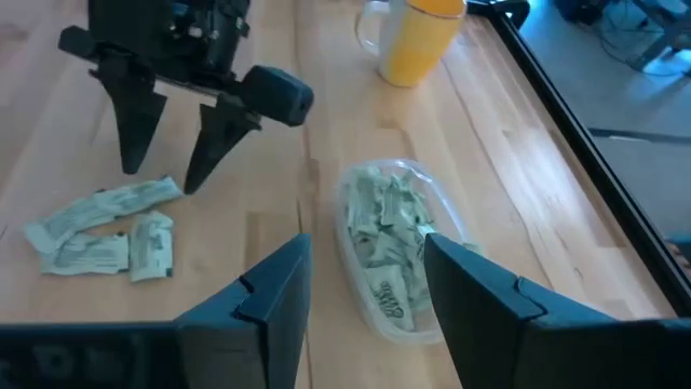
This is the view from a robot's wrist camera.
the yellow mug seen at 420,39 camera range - 15 inches
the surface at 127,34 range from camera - 8 inches
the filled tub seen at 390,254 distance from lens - 10 inches
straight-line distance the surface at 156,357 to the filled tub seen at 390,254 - 9 inches
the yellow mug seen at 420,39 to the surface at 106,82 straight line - 12 inches
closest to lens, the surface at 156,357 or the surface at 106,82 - The surface at 156,357
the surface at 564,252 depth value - 14 inches
